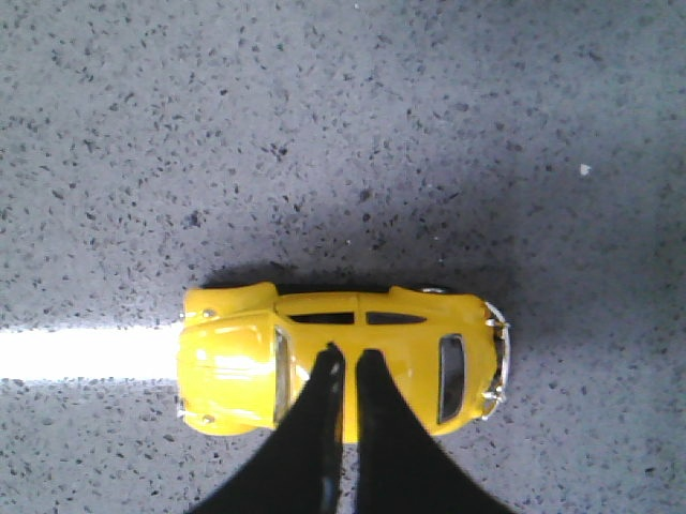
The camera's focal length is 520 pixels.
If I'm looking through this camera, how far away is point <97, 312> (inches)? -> 7.3 in
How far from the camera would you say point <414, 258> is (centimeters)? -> 18.7 cm
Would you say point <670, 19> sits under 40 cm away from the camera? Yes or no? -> yes
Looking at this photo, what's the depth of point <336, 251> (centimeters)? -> 18.6 cm
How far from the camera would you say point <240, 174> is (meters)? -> 0.183 m
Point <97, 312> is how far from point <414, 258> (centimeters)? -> 11.3 cm
